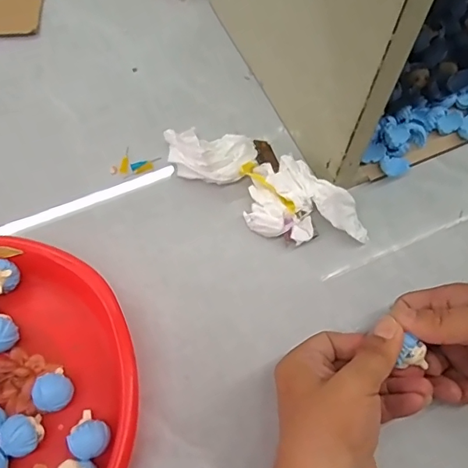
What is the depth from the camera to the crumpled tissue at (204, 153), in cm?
43.7
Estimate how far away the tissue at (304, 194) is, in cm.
41.7
